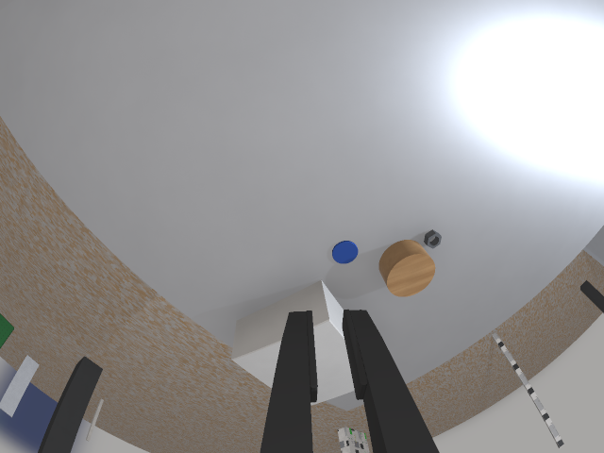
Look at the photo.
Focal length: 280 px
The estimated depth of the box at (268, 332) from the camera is 0.205 meters.
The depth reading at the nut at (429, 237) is 0.206 meters.
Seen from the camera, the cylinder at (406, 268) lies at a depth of 0.199 meters.
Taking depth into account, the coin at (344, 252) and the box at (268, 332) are 0.087 meters apart.
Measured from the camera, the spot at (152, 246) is 0.199 meters away.
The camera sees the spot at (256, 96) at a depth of 0.157 meters.
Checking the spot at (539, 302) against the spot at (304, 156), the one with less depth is the spot at (304, 156).
